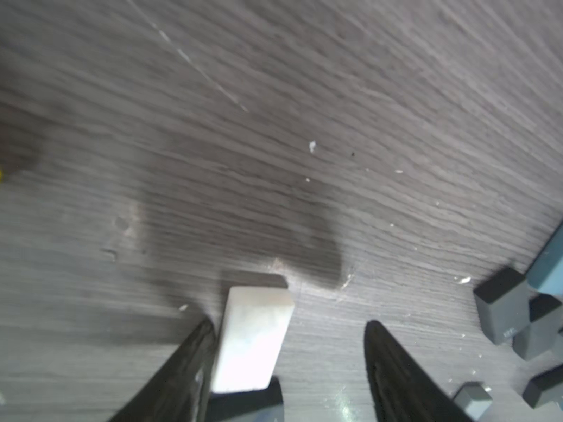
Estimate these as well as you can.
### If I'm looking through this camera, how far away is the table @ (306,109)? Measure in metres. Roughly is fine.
about 0.07 m

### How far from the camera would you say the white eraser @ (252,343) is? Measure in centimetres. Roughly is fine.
about 9 cm

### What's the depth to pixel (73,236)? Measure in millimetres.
about 69 mm

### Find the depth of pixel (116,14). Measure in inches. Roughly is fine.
about 2 in

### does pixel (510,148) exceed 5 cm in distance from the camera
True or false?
true

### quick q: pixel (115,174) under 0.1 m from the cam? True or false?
true

